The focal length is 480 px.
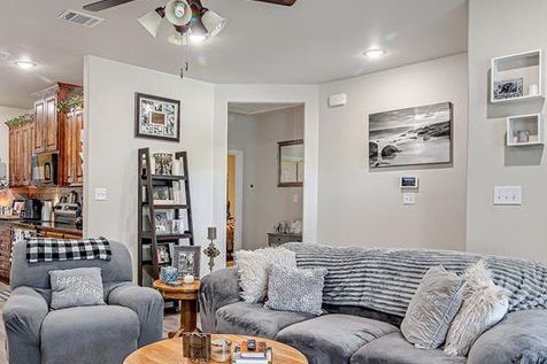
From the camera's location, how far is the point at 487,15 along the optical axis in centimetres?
355

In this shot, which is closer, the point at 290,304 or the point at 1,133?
the point at 290,304

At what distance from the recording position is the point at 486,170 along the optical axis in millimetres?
3438

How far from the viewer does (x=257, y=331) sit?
9.75 ft

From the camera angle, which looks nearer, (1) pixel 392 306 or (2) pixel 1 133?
(1) pixel 392 306

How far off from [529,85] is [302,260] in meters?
1.91

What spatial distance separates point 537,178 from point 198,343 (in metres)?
2.42

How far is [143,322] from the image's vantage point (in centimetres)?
326

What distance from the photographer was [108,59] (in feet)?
16.1

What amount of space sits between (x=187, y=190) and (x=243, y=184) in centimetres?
290

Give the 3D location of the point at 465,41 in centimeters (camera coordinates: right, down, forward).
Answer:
(168, -122, 449)

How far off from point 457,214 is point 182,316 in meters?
2.81

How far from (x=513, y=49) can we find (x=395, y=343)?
215cm

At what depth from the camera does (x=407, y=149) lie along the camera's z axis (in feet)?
17.0

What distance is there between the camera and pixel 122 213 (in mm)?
4955

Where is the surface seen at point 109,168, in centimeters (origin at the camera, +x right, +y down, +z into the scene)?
(-169, -13, 485)

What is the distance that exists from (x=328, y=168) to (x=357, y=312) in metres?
2.80

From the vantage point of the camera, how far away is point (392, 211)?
5208 mm

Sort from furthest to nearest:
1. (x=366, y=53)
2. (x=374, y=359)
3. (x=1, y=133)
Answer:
(x=1, y=133) → (x=366, y=53) → (x=374, y=359)

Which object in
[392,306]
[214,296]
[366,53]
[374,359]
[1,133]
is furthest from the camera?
[1,133]

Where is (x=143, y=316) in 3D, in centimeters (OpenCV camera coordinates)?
(-92, 95, 326)

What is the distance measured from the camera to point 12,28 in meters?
4.04

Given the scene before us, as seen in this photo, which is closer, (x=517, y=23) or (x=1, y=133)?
(x=517, y=23)
